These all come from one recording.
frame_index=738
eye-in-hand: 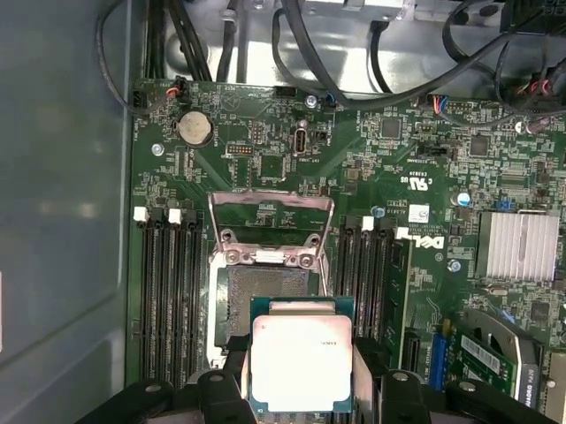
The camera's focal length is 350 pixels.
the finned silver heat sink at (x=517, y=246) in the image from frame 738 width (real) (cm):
4.3
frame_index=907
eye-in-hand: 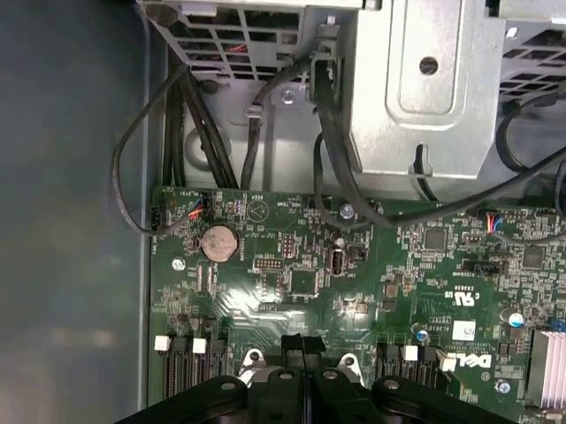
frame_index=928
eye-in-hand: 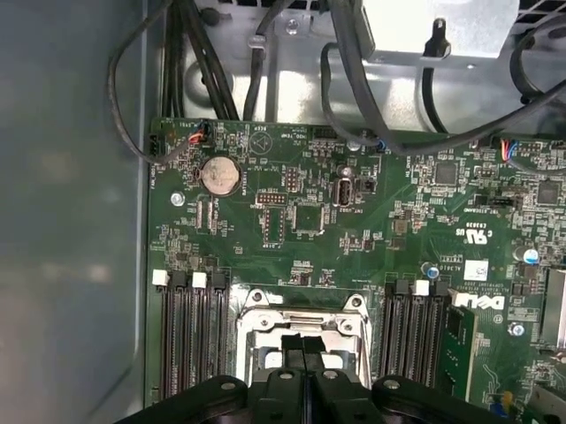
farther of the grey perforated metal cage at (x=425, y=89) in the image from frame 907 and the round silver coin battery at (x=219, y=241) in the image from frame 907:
round silver coin battery
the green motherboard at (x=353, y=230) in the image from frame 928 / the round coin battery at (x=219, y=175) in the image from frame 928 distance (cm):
8.0
